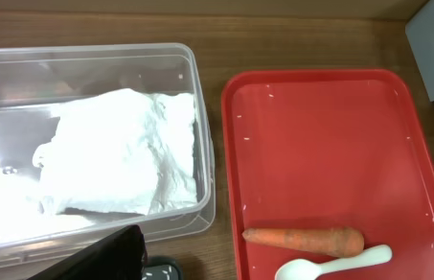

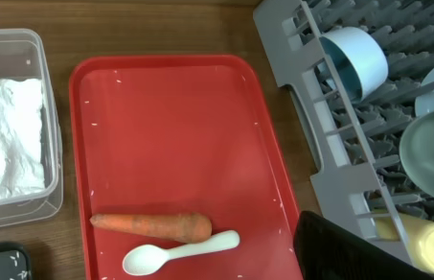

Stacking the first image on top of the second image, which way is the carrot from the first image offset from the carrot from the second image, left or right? Right
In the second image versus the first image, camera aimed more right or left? Right
